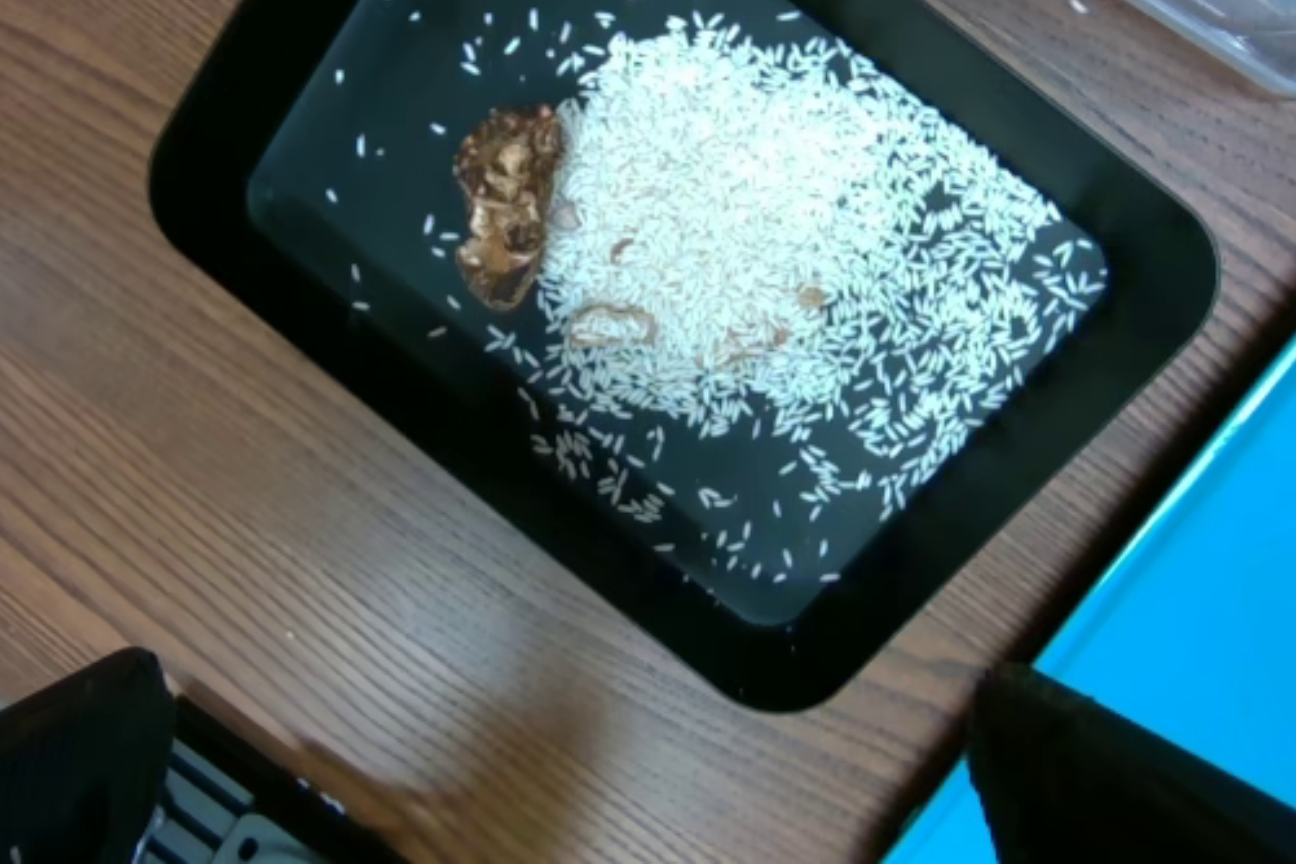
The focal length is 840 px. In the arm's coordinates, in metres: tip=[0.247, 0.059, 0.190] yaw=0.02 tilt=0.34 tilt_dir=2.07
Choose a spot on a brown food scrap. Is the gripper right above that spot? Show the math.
Brown food scrap: pixel (510, 151)
Spot straight below the gripper: (665, 417)
Offset right in the image ≈ -0.046 m
Offset up in the image ≈ 0.084 m
Image right, in the arm's axes = (cos(yaw), sin(yaw)) = (cos(0.02), sin(0.02)) = (1.000, 0.020)
Image up, in the arm's axes = (-sin(yaw), cos(yaw)) = (-0.020, 1.000)
Move = offset right * image right + offset up * image up = -0.046 * (1.000, 0.020) + 0.084 * (-0.020, 1.000) = (-0.048, 0.083) m
Goal = tip + move = (0.247, 0.059) + (-0.048, 0.083) = (0.199, 0.142) m
Length of the move = sqrt((-0.048)^2 + 0.083^2) = 0.096 m
Lined up (within 0.02 m)? 0.096 >= 0.02, so no
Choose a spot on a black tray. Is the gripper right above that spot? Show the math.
Black tray: pixel (774, 640)
Spot straight below the gripper: (665, 417)
Offset right in the image ≈ 0.040 m
Offset up in the image ≈ -0.076 m
Image right, in the arm's axes = (cos(yaw), sin(yaw)) = (cos(0.02), sin(0.02)) = (1.000, 0.020)
Image up, in the arm's axes = (-sin(yaw), cos(yaw)) = (-0.020, 1.000)
Move = offset right * image right + offset up * image up = 0.040 * (1.000, 0.020) + (-0.076) * (-0.020, 1.000) = (0.042, -0.075) m
Goal = tip + move = (0.247, 0.059) + (0.042, -0.075) = (0.289, -0.016) m
Length of the move = sqrt(0.042^2 + (-0.075)^2) = 0.086 m
Lined up (within 0.02 m)? 0.086 >= 0.02, so no
